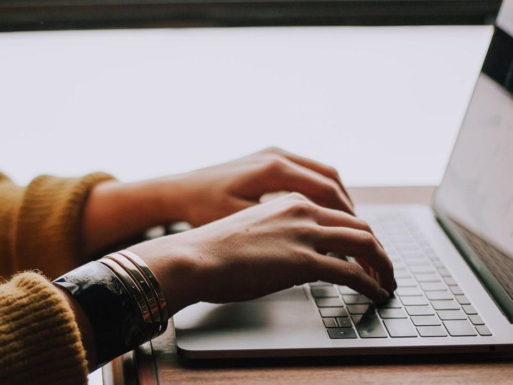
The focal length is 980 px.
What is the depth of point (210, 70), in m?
1.271
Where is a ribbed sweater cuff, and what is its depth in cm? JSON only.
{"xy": [54, 221], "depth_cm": 84.7}
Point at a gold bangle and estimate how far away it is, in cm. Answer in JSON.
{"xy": [154, 284], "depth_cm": 66.1}
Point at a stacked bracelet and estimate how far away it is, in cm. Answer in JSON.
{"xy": [118, 302], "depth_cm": 64.8}
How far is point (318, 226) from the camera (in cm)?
71.7
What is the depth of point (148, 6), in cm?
115.5
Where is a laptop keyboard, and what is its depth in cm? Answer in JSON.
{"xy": [411, 295], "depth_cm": 72.1}
